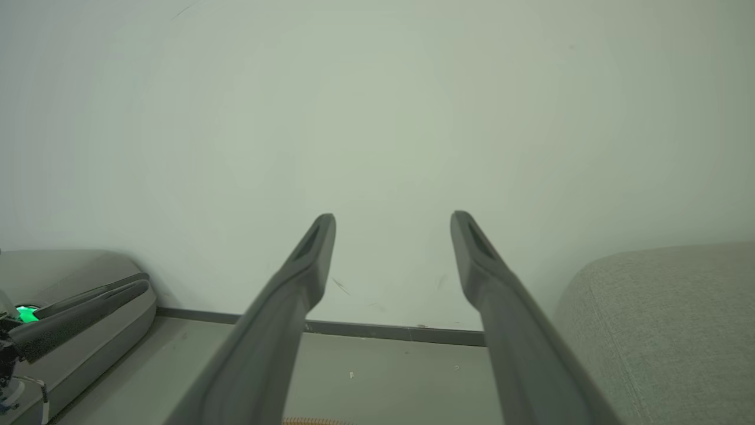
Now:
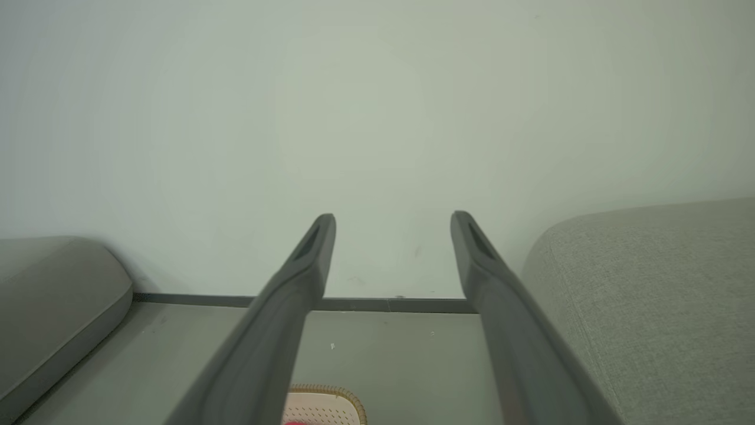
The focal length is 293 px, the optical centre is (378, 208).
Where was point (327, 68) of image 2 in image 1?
[355, 96]
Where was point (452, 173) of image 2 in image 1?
[480, 202]
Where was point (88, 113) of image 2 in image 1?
[125, 134]
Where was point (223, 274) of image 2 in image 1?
[243, 293]
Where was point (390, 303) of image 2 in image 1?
[411, 331]
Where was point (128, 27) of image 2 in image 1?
[166, 55]
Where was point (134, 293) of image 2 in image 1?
[158, 307]
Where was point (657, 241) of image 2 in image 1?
[711, 288]
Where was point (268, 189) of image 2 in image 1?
[292, 212]
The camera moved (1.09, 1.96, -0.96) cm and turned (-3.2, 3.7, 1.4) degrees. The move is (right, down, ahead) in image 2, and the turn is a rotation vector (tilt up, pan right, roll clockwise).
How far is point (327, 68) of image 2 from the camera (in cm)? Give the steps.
Same point in image 1: (355, 96)
Lens distortion: small
Without the rotation = (355, 96) rotated by (3.2, -3.7, -1.4) degrees = (332, 77)
Disparity in y = 77 - 68 = 9 px, too small to triangulate
Estimated depth ~ 50.1 cm
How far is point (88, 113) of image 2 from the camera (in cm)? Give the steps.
Same point in image 1: (125, 134)
Lens distortion: too large to triangulate
Estimated depth ~ 68.5 cm
